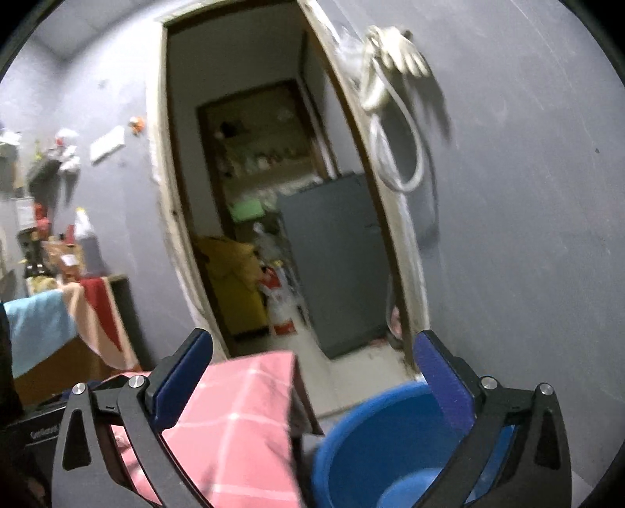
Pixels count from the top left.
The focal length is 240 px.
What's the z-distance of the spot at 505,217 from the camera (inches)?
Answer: about 16.3 inches
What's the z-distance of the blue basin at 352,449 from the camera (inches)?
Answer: about 10.7 inches
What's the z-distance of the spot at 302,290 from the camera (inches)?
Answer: about 43.7 inches
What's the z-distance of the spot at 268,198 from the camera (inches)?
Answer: about 73.1 inches
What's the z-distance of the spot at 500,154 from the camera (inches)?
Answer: about 14.3 inches
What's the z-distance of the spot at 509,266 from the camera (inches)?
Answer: about 17.1 inches
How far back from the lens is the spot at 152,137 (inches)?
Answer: about 24.4 inches
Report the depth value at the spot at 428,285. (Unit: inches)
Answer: about 30.0 inches
